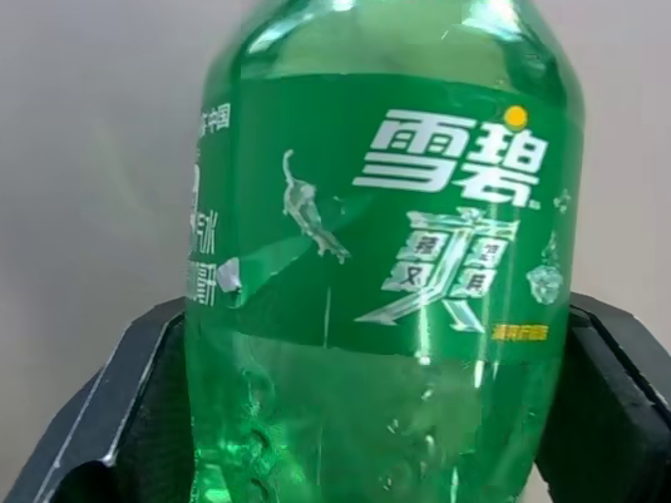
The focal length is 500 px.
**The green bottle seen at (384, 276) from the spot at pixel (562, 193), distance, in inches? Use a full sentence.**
Taking depth into account, the green bottle seen at (384, 276) and the spot at pixel (562, 193) are 1.1 in apart.

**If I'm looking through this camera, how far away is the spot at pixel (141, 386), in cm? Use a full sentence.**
Seen from the camera, the spot at pixel (141, 386) lies at a depth of 6.5 cm.

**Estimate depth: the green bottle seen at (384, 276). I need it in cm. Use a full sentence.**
Relative to the camera, the green bottle seen at (384, 276) sits at a depth of 6.3 cm.

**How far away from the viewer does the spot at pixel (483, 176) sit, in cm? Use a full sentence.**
In this image, the depth of the spot at pixel (483, 176) is roughly 6.3 cm.

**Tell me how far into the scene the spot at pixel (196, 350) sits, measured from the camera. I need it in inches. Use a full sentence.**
The spot at pixel (196, 350) appears at a camera distance of 2.7 in.

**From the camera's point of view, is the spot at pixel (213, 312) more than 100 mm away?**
no

